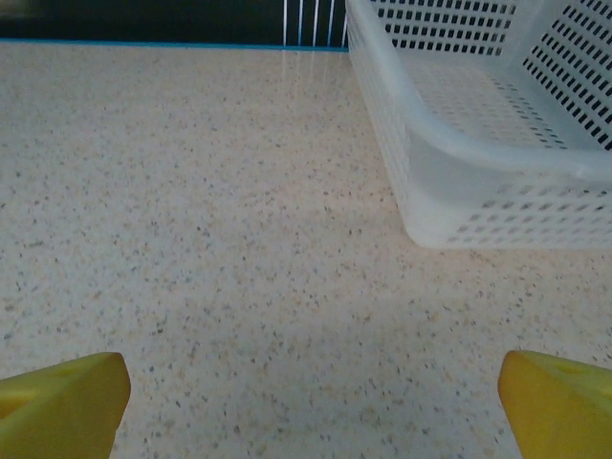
Q1. How far does the surface at (399, 83) lie from the point of view of this shot in cm?
A1. 17.5 cm

Q2. How far does the surface at (227, 315) lie from the point of view of this shot in cm?
A2. 20.2 cm

Q3. How far does the surface at (466, 304) lie from the point of view of this shot in cm?
A3. 21.8 cm

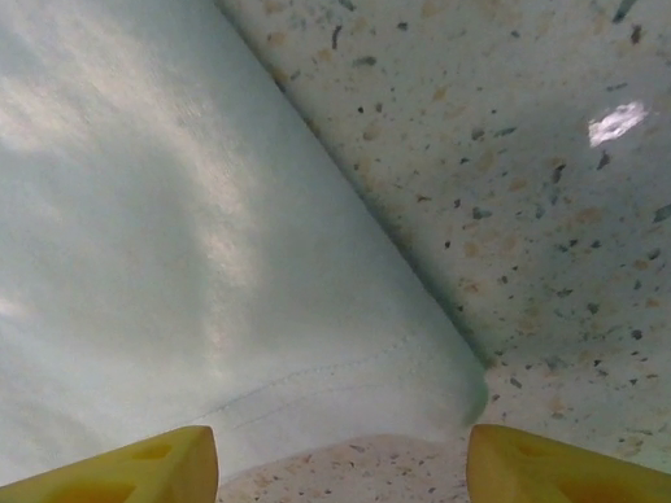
Q4. How far does the surface at (78, 42) lie from the point of view of this shot in cm?
A4. 8.2 cm

Q5. How far does the surface at (142, 367) lie from the point of view of this shot in cm?
A5. 11.8 cm

Q6. How far does the surface at (422, 259) lie from the point of view of this shot in cm?
A6. 9.3 cm

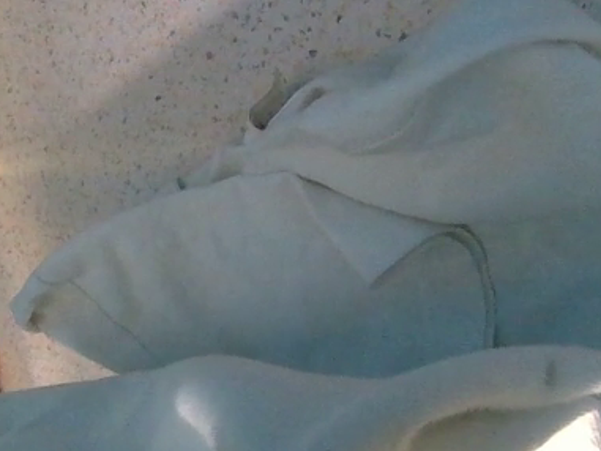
Q7. How far does the surface at (537, 180) lie from the point of view of this shot in cm?
A7. 17.7 cm

Q8. How far does the surface at (511, 314) lie from the point of view of this shot in cm?
A8. 18.8 cm

Q9. How far does the surface at (142, 84) lie from the point of view of this shot in cm?
A9. 29.1 cm

